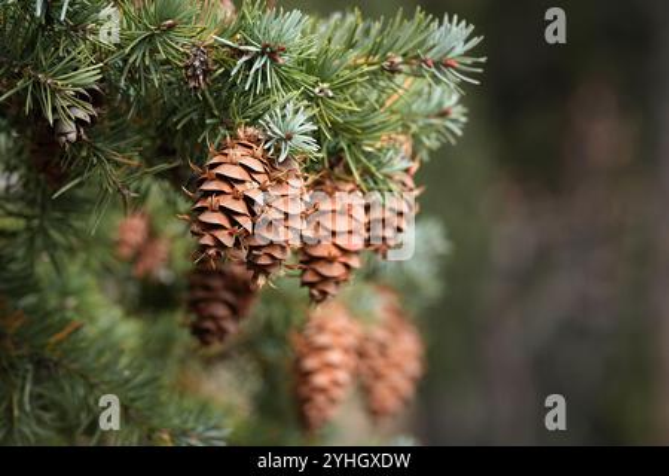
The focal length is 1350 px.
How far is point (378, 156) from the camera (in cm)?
69.8
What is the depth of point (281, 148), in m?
0.634
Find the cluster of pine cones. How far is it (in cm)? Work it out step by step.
Pixel: (283, 223)
Edge pixels: (191, 229), (414, 211)
Span in the image = sqrt((414 - 191)**2 + (229 - 211)**2) = 224 px
Actual span ~ 10.5 cm
Depth = focal length * actual span / span in the image = 1350 * 10.5 / 224 = 63.3 cm
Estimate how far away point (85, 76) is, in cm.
63.1
